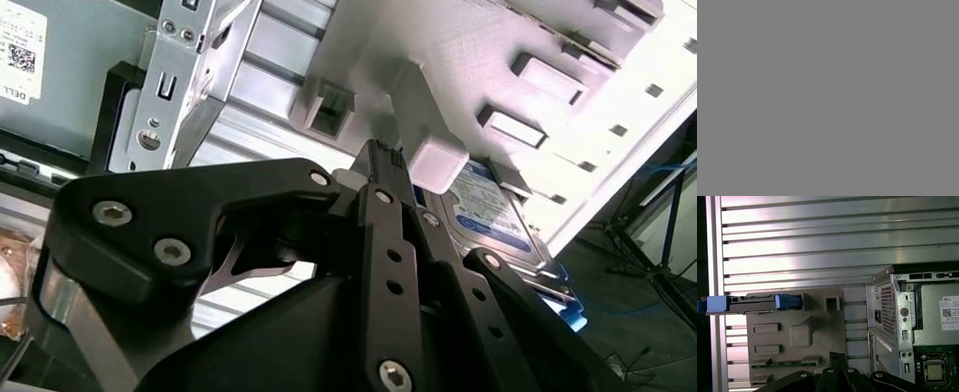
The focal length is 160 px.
Prompt: Say the depth of point (856,216). Roughly is fine. Don't use digits.
Response: thirty-seven centimetres

Prompt: Check whether the distance from the camera to the disk at (754,303) is below 40 centimetres.
Response: yes

Prompt: I'd like the distance from the camera to point (941,360). Roughly is fine. Don't use digits.
Response: thirty-three centimetres

Prompt: how far the disk at (754,303) from point (726,263)
Roughly is fine. Don't use digits.
Response: twenty-three centimetres

Prompt: Is point (726,263) less than 55 centimetres from the camera?
Response: yes

Prompt: What's the camera depth reading for point (784,329)? Roughly is fine. Don't use digits.
Response: thirty-six centimetres

Prompt: I want to know how far point (875,268) is from the camera. Roughly is fine. Don't use digits.
Response: thirty-six centimetres

Prompt: Point (773,208) is how far from the camera? Roughly is fine. Don't use digits.
Response: thirty-seven centimetres

